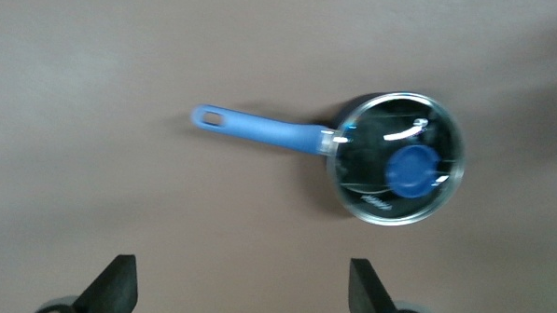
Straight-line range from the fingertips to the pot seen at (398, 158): 296 millimeters.
